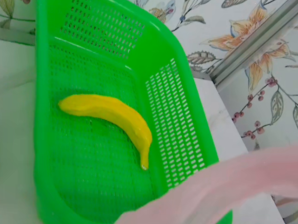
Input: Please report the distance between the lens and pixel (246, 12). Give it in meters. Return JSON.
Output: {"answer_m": 0.727}
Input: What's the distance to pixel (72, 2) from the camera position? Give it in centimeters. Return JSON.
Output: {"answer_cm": 49.5}
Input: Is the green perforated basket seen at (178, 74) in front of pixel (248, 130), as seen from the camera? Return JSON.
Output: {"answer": true}
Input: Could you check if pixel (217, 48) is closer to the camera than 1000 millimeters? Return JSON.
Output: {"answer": true}
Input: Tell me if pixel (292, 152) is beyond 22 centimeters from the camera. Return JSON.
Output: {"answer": false}
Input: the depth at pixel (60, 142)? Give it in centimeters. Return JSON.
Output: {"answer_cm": 41.1}
